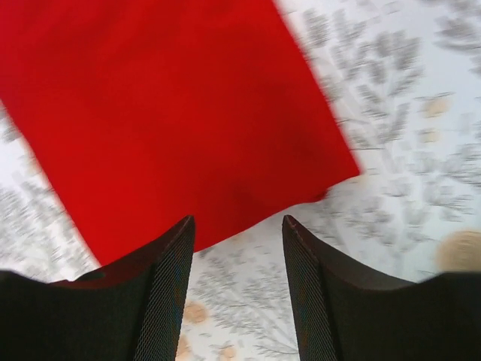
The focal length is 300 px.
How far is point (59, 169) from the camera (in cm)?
23.3
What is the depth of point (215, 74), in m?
0.200
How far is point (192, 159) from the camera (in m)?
0.211
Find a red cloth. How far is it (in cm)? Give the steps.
Location: (159, 110)
Edge pixels: (36, 157), (291, 36)
Size in the image = √((291 − 36)² + (157 − 36)²) = 282 px
True size ≈ 21.6 cm
Distance = focal length × true size ÷ size in the image = 300 × 21.6 ÷ 282 = 23.0 cm
